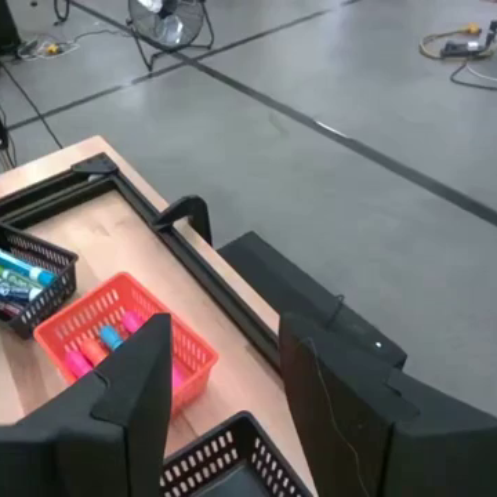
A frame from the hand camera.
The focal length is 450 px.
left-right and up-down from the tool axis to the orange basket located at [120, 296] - 3.1 in to the left; 6.3 in down
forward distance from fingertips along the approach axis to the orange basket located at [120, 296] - 13.3 in
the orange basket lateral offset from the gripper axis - 3.1 in to the left
